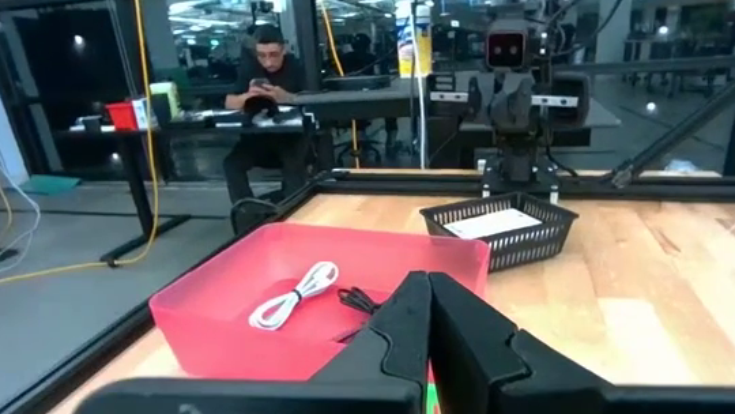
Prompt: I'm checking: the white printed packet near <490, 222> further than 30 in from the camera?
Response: no

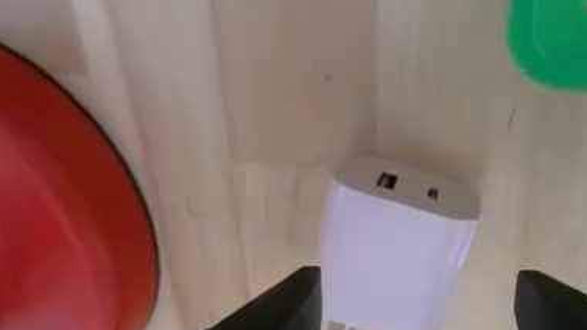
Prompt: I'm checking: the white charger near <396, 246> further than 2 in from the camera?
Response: yes

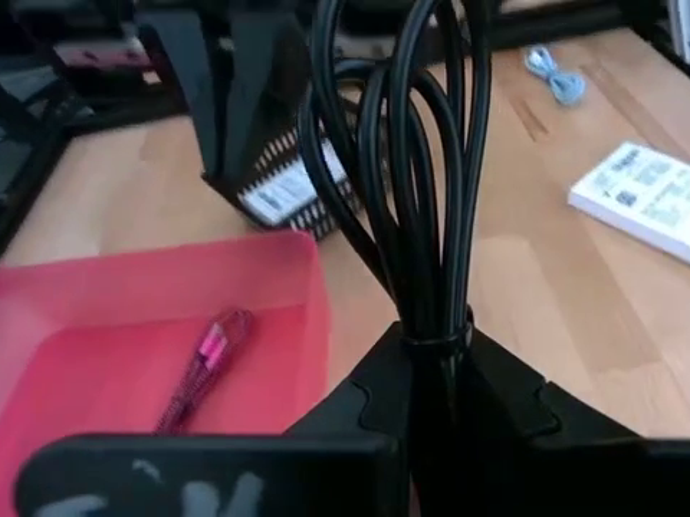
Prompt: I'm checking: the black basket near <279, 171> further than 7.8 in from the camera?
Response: yes

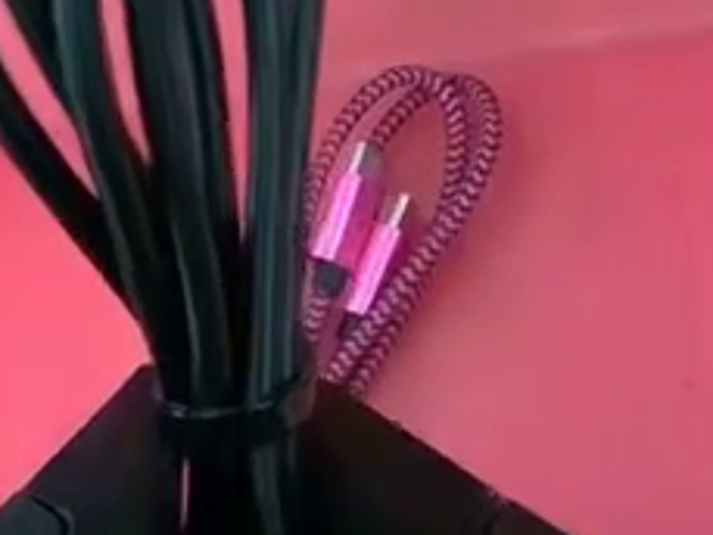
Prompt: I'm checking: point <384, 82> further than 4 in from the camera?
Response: yes

